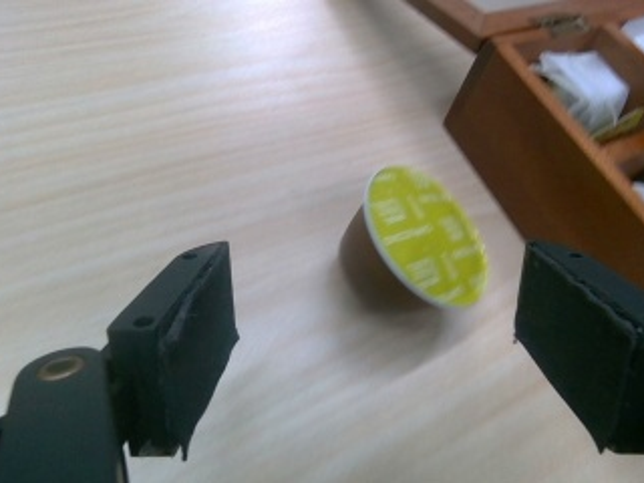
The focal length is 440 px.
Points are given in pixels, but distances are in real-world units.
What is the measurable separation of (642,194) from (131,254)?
189 millimetres

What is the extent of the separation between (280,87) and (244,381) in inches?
5.41

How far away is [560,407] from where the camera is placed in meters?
0.156

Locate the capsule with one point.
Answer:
[419, 240]

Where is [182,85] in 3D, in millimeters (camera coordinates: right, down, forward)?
(-64, -72, 203)

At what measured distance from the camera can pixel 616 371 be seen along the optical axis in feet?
0.222

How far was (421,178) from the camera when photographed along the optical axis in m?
0.165

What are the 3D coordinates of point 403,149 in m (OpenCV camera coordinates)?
(0.038, -0.043, 0.204)

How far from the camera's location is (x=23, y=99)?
18.6 cm

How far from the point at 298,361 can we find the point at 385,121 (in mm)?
122

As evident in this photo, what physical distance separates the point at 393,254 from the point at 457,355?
0.049 meters

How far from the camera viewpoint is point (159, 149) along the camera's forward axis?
184 mm

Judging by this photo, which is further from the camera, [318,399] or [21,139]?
[21,139]

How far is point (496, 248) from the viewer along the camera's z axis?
7.27 inches

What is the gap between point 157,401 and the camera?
2.69 inches

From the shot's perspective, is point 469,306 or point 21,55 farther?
point 21,55

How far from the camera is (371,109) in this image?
8.40 inches

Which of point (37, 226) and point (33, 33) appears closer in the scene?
point (37, 226)
